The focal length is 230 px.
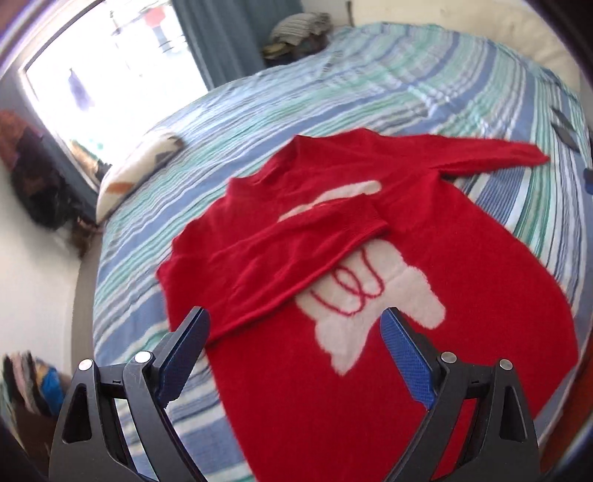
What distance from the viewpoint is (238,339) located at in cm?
21.0

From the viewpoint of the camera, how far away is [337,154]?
1.044 ft

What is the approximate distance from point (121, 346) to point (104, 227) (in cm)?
47.7

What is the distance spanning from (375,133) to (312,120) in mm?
191

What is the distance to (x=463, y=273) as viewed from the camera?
17.0 centimetres

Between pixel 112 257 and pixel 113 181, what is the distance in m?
0.355

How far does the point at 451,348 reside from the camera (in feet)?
0.450

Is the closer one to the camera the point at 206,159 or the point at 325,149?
the point at 325,149

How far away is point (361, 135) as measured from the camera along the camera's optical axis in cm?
32.2

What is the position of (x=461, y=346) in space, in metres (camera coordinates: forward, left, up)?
(0.134, -0.138, -0.083)

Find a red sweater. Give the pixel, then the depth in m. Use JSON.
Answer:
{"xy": [463, 296], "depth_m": 0.158}

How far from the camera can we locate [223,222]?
1.018 feet

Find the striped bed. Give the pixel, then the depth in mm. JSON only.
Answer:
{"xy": [333, 107], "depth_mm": 479}

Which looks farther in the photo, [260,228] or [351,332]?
[260,228]

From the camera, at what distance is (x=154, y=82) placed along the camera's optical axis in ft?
5.135

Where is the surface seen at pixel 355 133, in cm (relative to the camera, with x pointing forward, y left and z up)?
(32.7, -10.3, 17.9)

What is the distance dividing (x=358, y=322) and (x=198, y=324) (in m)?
0.137

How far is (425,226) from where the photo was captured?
0.694ft

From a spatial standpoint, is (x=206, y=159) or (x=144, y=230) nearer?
(x=144, y=230)

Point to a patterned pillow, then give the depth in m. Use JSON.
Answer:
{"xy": [137, 170], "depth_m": 0.557}
